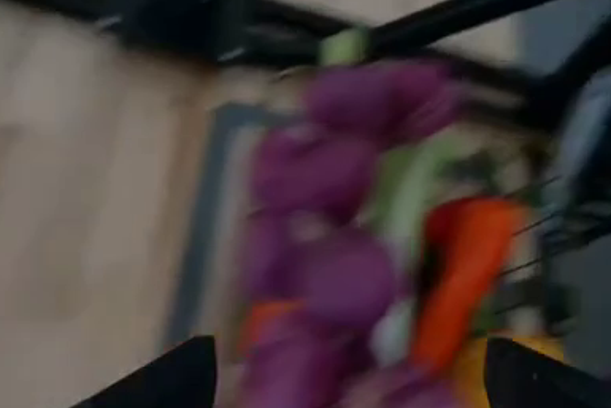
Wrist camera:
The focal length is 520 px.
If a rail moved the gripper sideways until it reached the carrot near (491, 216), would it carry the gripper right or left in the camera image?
right
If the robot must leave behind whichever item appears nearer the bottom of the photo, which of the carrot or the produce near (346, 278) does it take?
the carrot
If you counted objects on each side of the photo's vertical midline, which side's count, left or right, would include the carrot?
right
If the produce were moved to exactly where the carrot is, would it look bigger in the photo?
no
